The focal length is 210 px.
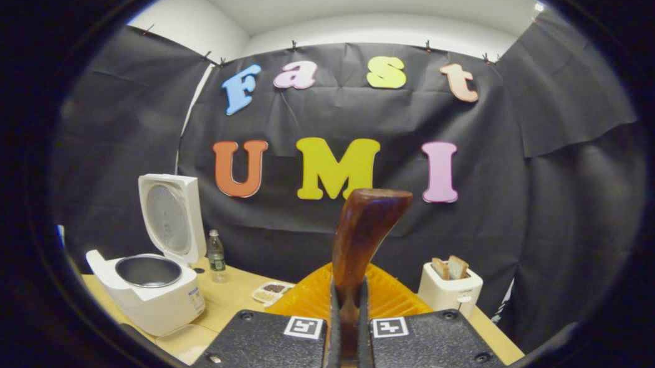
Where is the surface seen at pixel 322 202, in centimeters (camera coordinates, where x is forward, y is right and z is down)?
(86.9, -2.2, 8.9)

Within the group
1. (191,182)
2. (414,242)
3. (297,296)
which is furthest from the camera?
(414,242)

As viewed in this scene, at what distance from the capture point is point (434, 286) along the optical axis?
0.40m

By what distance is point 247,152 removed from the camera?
0.88 meters

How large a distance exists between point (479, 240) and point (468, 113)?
70.1 centimetres

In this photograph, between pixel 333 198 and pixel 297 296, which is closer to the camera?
pixel 297 296

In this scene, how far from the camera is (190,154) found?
2.851 feet

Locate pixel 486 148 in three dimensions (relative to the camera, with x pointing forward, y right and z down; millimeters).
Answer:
(715, 745, -195)

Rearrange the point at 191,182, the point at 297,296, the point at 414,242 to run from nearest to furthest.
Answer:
the point at 297,296
the point at 191,182
the point at 414,242

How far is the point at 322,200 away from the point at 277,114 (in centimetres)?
51.2

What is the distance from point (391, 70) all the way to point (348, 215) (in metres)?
1.09

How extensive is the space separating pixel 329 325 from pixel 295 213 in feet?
2.68

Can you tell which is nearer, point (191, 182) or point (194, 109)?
point (191, 182)

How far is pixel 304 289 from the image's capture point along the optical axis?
98 millimetres

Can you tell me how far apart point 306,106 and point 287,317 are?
96.0 cm

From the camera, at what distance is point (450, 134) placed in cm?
78.0

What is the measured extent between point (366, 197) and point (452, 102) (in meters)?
1.03

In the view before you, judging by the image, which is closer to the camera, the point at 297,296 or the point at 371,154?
the point at 297,296

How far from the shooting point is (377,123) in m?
0.84

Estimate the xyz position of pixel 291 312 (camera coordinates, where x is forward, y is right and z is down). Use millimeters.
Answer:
(75, -18, 69)

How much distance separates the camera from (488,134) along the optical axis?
2.342 ft

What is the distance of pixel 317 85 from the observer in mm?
902

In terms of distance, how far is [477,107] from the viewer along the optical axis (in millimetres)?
733
